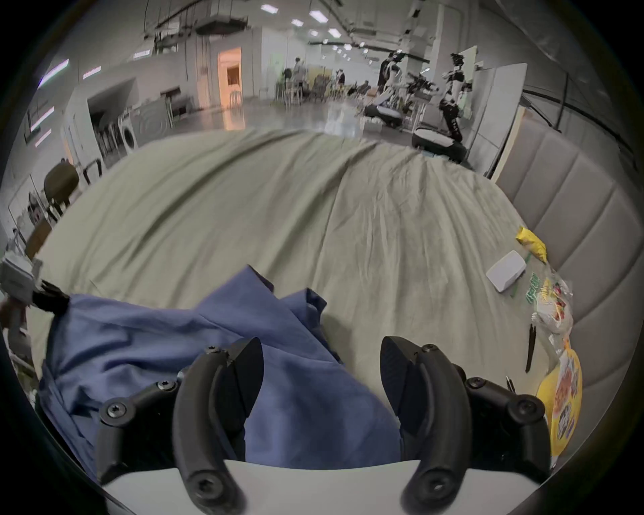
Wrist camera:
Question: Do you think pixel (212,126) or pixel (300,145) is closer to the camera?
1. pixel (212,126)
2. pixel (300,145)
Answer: 2

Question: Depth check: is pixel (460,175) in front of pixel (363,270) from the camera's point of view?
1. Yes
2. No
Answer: 2

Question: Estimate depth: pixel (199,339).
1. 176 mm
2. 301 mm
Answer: 1

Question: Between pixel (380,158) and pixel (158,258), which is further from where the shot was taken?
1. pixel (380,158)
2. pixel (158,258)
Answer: 1

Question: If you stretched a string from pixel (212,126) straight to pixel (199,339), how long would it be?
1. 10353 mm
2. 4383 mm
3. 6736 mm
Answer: 2

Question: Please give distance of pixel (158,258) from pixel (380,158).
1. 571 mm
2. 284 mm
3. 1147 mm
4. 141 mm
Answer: 1

